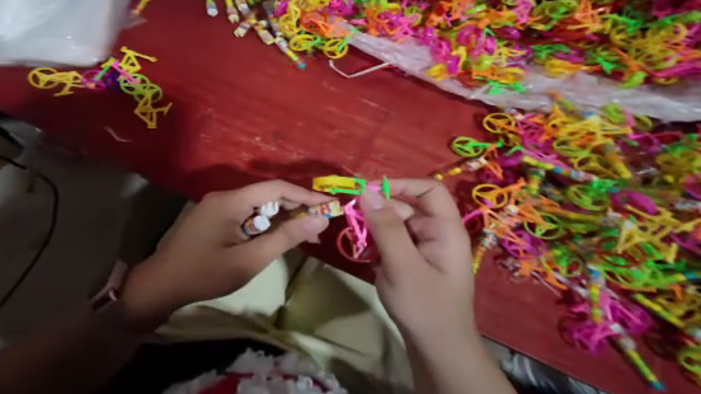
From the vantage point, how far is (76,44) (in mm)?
333

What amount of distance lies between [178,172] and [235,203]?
0.15 m

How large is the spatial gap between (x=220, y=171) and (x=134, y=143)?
0.317 feet

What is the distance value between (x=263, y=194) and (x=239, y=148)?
0.14m

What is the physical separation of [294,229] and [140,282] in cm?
11.2

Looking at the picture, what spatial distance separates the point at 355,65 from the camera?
479 millimetres

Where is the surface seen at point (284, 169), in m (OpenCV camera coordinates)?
(-0.066, -0.035, 0.412)

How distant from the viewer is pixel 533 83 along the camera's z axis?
1.656ft

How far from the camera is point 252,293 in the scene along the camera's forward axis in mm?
486

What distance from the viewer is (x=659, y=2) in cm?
46.3

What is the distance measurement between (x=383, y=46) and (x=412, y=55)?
3.7 centimetres

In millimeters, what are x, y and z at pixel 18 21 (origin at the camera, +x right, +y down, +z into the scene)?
(-347, -231, 312)

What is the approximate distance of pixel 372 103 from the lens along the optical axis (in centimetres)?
46.0

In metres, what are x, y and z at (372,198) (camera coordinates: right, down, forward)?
(0.014, 0.000, 0.293)

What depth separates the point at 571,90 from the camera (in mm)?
504

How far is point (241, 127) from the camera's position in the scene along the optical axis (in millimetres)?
404

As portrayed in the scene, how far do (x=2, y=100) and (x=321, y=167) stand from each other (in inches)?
13.81

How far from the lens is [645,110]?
49.1 centimetres
